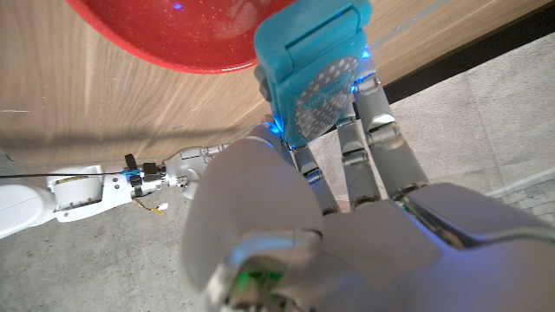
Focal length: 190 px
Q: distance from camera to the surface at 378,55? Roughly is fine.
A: 37 cm.
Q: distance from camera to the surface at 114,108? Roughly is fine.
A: 32 cm.
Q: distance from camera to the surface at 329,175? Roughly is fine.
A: 66 cm.
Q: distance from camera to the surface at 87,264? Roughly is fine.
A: 66 cm.
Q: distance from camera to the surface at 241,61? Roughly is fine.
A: 20 cm.
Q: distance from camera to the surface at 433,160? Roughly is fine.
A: 46 cm.
